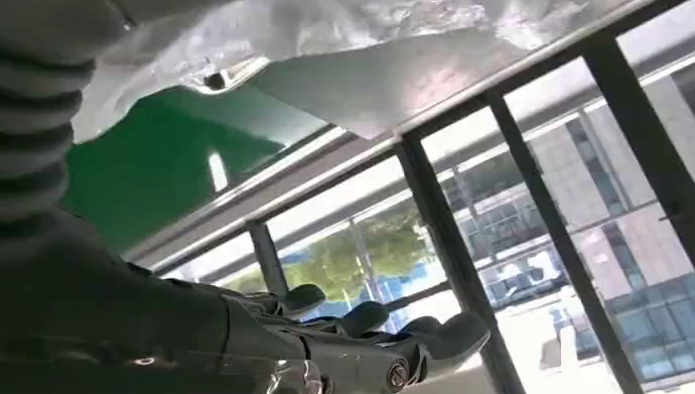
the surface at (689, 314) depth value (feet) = 6.8
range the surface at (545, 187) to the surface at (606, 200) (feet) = 1.0
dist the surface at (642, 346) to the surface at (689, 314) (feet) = 0.9
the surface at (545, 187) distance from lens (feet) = 8.0
